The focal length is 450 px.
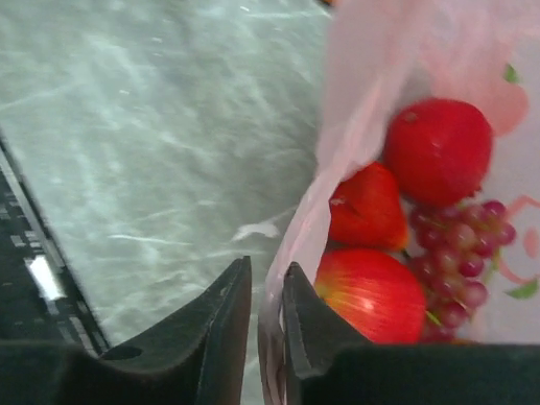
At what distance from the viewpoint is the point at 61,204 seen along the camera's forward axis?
11.68 inches

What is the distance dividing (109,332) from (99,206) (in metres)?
0.08

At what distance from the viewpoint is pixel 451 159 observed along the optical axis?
11.60 inches

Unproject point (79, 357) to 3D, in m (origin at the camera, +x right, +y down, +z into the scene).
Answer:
(-0.015, 0.012, 0.035)

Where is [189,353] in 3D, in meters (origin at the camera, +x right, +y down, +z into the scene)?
(-0.013, 0.024, 0.073)

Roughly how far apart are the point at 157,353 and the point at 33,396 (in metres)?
0.04

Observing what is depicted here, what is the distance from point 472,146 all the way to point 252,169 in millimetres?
151

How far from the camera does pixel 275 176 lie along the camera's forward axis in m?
0.33

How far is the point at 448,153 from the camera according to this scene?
294 mm

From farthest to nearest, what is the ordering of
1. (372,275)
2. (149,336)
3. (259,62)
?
(259,62), (372,275), (149,336)

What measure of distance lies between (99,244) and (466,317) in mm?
255

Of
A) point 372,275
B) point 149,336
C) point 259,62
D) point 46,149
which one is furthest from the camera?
point 259,62

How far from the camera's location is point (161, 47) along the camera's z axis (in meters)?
0.32

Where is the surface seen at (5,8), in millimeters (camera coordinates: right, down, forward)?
(-172, -126, 300)

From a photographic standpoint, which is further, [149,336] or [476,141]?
[476,141]

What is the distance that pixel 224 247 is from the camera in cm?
31.7

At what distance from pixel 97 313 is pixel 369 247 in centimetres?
18.2

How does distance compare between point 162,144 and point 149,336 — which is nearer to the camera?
point 149,336

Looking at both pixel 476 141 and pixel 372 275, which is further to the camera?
pixel 476 141

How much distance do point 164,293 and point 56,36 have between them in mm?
186

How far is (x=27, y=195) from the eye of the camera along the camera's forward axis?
0.959 ft

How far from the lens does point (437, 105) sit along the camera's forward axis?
30.7 centimetres

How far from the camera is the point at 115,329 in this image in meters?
0.30
